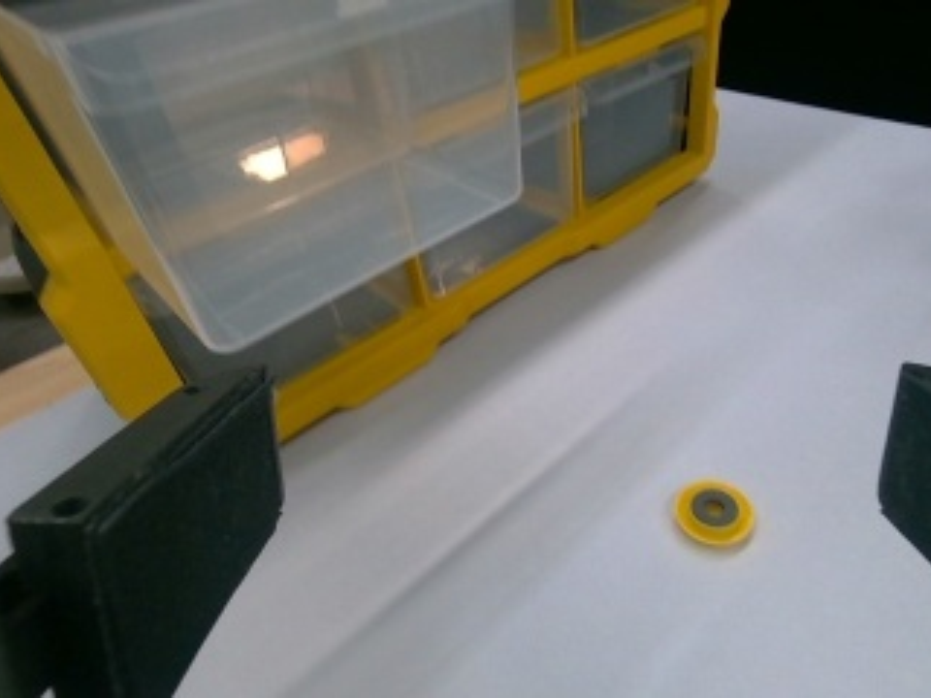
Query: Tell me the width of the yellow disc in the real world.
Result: 28 millimetres.
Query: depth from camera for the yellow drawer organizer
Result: 351 millimetres.
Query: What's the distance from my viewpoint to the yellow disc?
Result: 247 millimetres.
